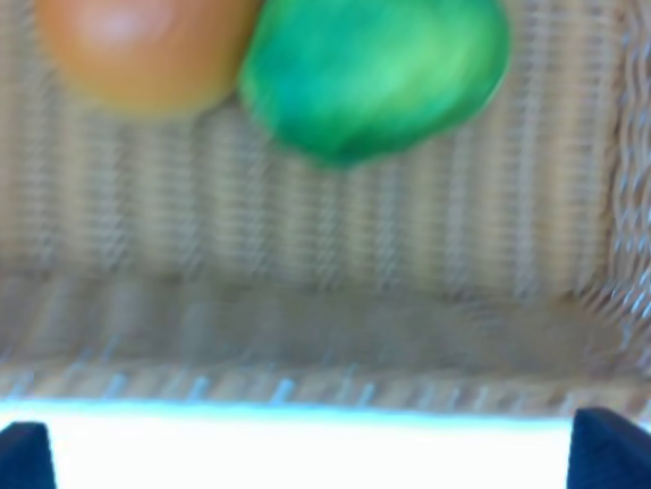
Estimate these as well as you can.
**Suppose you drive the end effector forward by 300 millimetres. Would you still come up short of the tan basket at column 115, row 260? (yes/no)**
No.

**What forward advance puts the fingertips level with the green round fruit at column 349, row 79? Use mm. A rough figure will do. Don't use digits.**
Ninety-seven millimetres.

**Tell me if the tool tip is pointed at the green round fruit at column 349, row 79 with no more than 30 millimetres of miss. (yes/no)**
No.

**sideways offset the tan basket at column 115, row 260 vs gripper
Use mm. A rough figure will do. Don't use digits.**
Sixty-six millimetres left.

